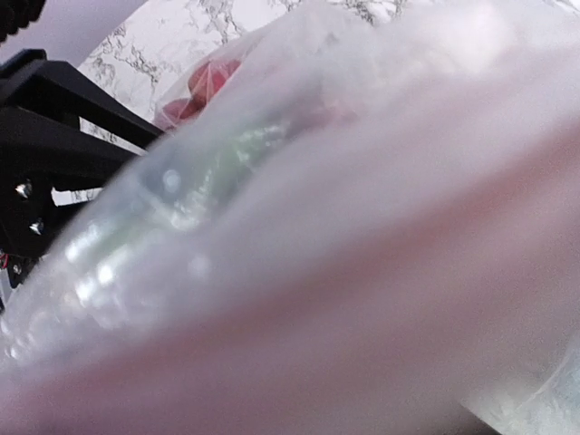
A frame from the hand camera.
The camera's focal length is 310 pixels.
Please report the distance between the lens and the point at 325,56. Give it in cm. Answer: 24.5 centimetres.
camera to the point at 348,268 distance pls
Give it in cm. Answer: 18.0 centimetres.
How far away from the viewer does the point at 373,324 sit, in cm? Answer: 16.5 centimetres.
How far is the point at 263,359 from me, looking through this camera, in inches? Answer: 6.8 inches.
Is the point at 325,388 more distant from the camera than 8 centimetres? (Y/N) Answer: Y.
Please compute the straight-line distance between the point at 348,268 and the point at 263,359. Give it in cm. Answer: 7.4 centimetres.
